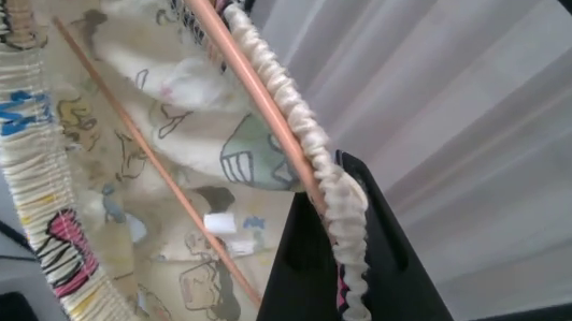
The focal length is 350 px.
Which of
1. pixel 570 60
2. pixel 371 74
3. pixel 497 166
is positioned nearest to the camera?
pixel 570 60

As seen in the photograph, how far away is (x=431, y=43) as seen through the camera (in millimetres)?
979

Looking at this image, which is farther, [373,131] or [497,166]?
[373,131]

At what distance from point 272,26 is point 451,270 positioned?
45.72 inches

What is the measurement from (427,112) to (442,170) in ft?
0.610

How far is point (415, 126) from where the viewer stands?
1094mm

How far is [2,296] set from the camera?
0.707 meters

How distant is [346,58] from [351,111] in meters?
0.187

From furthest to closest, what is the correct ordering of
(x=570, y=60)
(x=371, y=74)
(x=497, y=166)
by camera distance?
(x=371, y=74) > (x=497, y=166) > (x=570, y=60)

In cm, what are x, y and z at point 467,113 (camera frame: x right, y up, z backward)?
(50.4, 13.3, -95.2)

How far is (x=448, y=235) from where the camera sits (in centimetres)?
109.6

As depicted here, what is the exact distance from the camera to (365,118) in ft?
4.067

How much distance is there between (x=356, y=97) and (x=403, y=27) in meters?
0.294

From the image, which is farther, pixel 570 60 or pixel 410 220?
pixel 410 220

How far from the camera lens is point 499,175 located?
0.929 meters

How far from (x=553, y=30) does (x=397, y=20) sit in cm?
41.7

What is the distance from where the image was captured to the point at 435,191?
1.097 metres

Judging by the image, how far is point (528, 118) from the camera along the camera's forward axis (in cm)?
83.6

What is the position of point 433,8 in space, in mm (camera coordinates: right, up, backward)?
(407, 421, -950)

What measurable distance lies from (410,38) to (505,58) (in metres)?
0.282

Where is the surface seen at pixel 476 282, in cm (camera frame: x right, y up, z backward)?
(60.5, -38.8, -106.2)

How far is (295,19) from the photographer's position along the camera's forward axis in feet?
4.517
